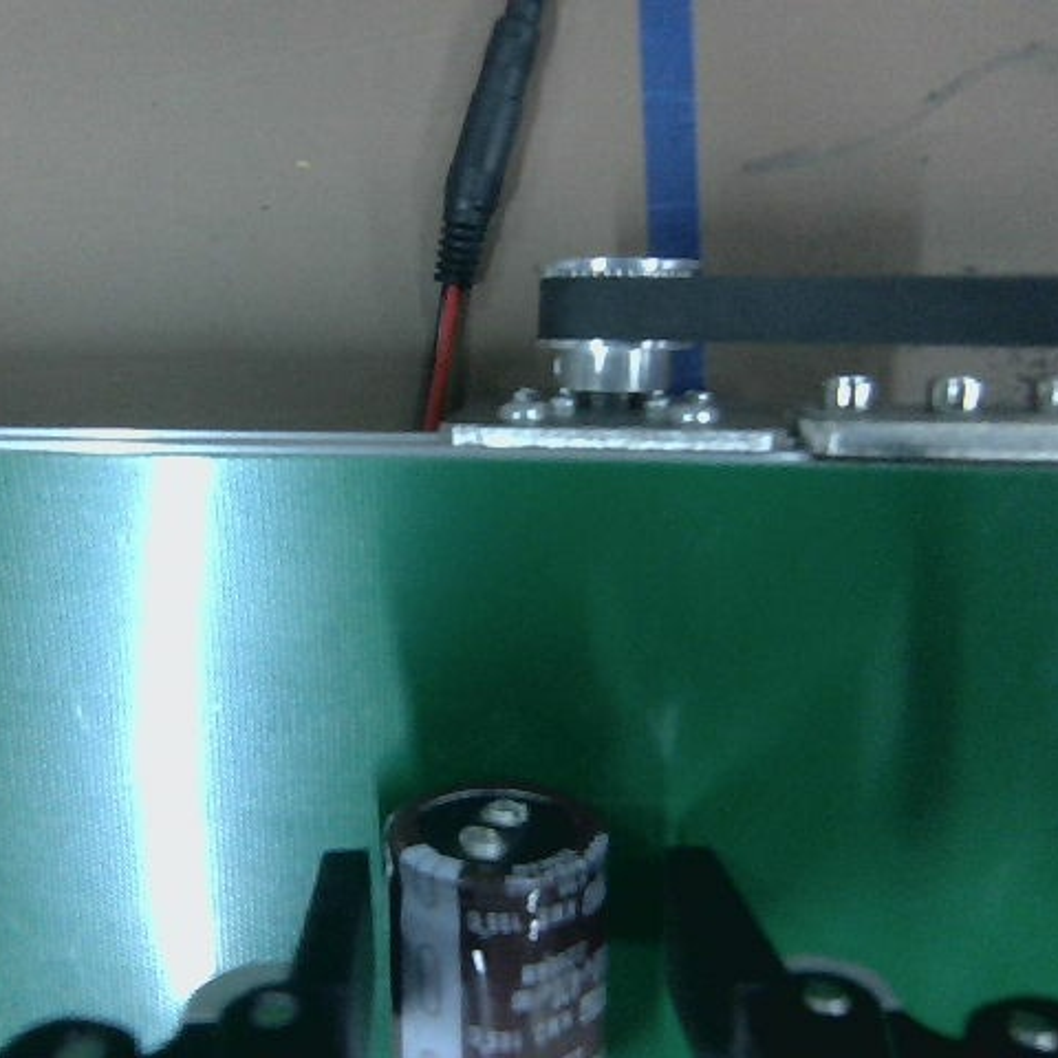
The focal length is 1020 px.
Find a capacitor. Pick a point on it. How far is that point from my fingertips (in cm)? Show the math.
Where the fingertips would meet: at (516, 905), depth ≈ 16.0 cm
Capacitor: at (494, 869), depth ≈ 12.9 cm
Ahead = object depth − fingertip depth = 12.9 − 16.0 = -3.1 cm
Right of the fingertips ≈ -0.5 cm
Down from the fingertips ≈ -1.6 cm
Distance = √(ahead² + right² + down²) = √((-3.1)² + (-0.5)² + (-1.6)²) = 3.5 cm
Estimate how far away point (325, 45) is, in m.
0.205
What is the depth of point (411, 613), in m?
0.153
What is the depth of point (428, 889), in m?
0.131
